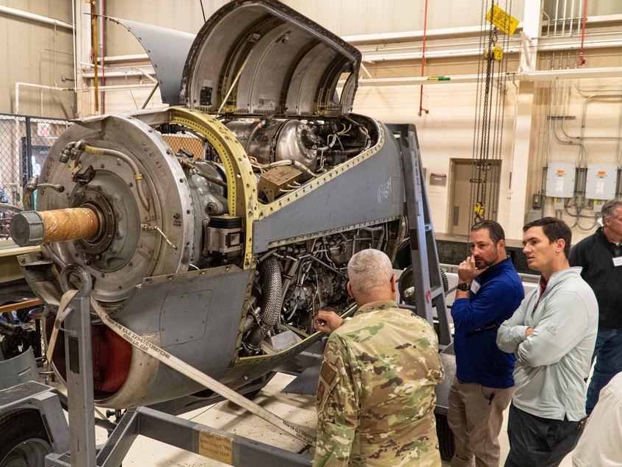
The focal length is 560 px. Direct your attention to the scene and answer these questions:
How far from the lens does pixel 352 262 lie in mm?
2257

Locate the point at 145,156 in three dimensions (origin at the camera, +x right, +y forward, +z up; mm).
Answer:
(-826, 2776, 384)

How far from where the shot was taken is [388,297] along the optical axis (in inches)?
88.4

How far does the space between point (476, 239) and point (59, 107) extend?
12732mm

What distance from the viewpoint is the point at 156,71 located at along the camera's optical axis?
4.12 meters

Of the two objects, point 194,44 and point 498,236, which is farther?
point 194,44

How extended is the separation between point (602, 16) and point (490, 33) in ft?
8.40

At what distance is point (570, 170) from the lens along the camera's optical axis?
349 inches

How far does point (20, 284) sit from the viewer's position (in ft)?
18.6

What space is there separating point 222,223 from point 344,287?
1789 millimetres

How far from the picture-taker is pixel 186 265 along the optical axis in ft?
9.07

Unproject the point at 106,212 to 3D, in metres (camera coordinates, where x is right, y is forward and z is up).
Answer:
(-1.05, 2.87, 0.11)

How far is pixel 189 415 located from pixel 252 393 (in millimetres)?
604

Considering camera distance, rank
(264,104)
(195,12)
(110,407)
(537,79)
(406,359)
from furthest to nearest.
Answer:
(195,12) → (537,79) → (264,104) → (110,407) → (406,359)

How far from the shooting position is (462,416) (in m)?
3.49

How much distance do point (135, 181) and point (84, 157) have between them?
0.43 meters

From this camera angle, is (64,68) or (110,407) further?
(64,68)

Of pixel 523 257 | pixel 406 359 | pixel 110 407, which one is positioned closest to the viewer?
pixel 406 359

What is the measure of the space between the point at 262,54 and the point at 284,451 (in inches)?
112

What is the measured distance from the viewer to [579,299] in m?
2.61

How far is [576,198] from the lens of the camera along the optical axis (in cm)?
901

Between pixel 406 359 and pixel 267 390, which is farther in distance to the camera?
pixel 267 390

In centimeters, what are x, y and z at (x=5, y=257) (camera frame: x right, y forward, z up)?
(-304, 555, -24)
